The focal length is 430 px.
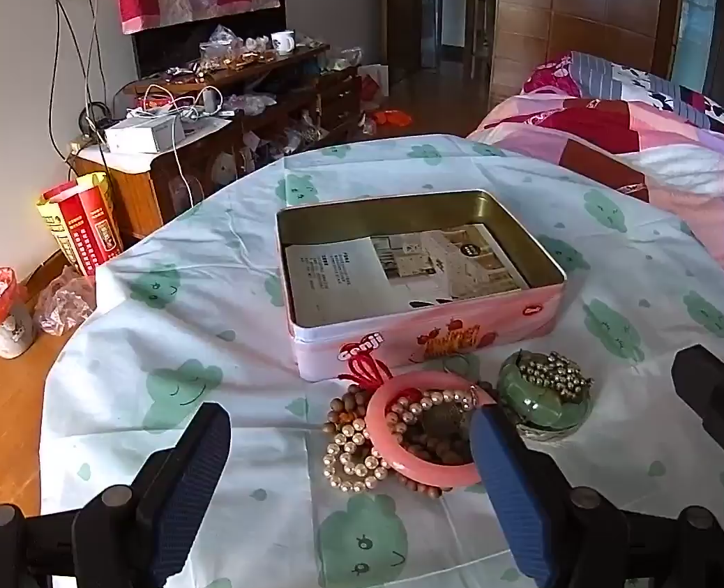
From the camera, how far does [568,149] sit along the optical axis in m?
0.678

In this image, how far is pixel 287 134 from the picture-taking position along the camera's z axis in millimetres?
1792

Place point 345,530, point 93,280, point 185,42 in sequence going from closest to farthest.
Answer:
point 345,530, point 93,280, point 185,42

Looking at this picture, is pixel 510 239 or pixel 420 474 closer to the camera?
pixel 420 474

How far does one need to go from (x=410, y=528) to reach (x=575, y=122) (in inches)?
38.08

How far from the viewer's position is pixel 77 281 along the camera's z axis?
1167 millimetres

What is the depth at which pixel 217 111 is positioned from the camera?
1285 millimetres

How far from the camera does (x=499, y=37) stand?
264.8 centimetres

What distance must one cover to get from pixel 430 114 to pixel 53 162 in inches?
90.13

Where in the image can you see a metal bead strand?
(554, 372)

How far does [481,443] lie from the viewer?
0.351 feet

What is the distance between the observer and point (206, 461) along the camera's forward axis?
0.306 ft

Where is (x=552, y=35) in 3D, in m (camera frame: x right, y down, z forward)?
(1.365, -1.833, 2.437)

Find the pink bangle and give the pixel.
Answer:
(418, 470)

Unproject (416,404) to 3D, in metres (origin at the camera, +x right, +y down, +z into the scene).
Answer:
(0.030, 0.060, 0.228)

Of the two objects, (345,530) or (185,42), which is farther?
(185,42)

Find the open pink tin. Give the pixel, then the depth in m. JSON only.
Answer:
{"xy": [414, 334], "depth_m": 0.270}

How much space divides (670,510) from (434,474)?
5.90 inches

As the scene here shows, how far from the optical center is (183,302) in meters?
0.319

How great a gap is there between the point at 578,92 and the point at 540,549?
4.937 ft
